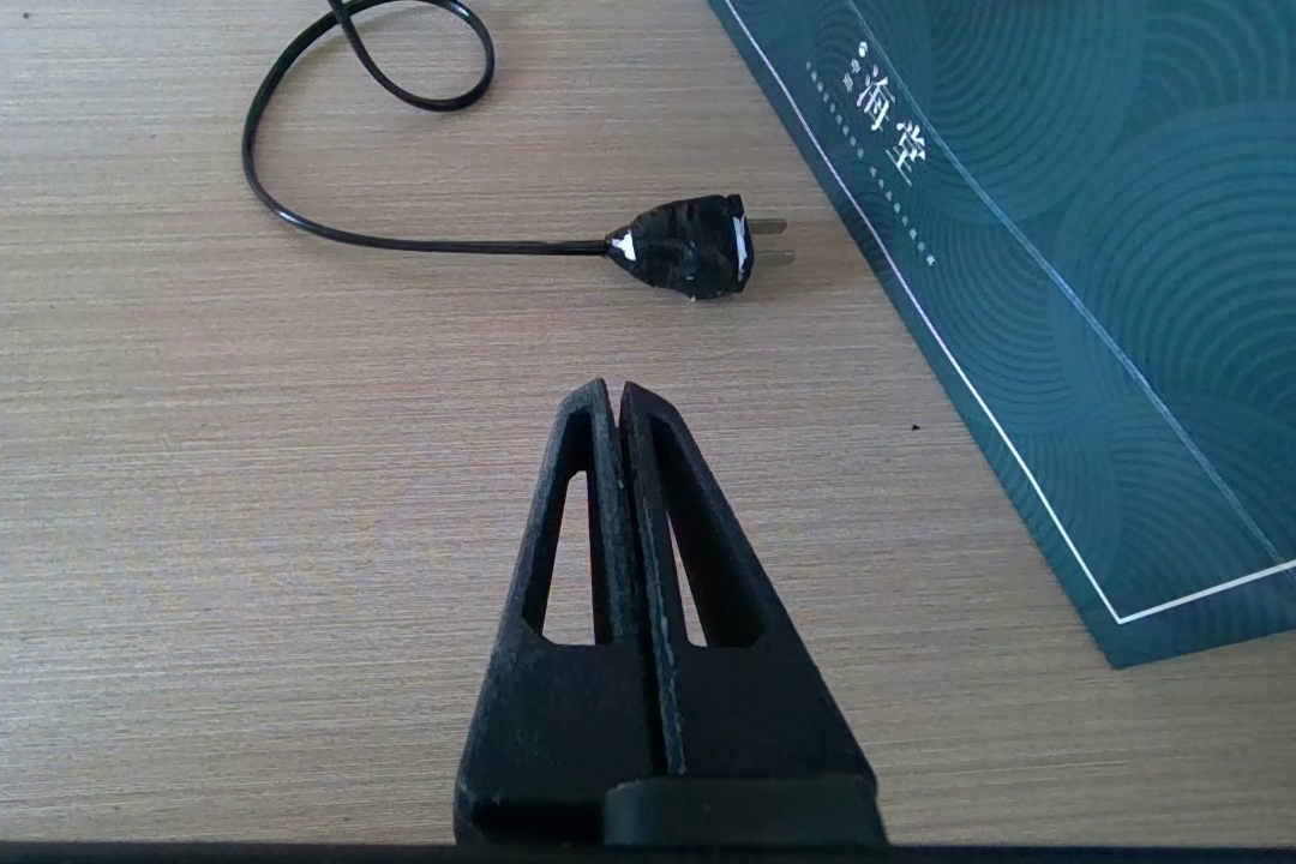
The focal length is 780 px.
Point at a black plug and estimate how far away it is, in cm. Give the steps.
Pixel: (683, 247)
Endpoints: (689, 200), (706, 298)
Size in pixels = sqrt((706 - 689)^2 + (298 - 200)^2) = 99 px
True size ≈ 3.3 cm
Depth = focal length * true size / size in pixels = 780 * 3.3 / 99 = 26.0 cm
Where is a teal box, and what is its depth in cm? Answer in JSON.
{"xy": [1056, 145], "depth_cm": 20.3}
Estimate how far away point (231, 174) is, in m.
0.281
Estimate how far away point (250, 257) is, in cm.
26.6
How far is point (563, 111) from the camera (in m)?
0.301
